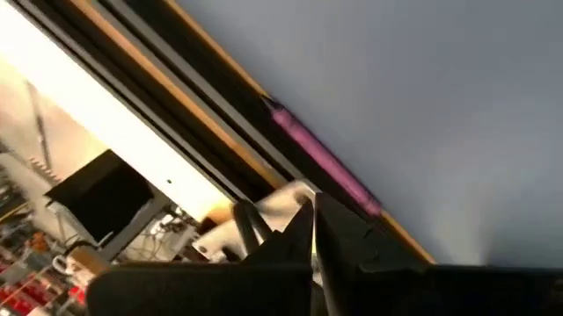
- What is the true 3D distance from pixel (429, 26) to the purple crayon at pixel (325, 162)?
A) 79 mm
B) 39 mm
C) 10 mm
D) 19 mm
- A
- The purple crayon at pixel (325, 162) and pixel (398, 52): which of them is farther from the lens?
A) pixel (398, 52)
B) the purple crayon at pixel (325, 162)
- B
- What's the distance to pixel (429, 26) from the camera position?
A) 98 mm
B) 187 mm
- A
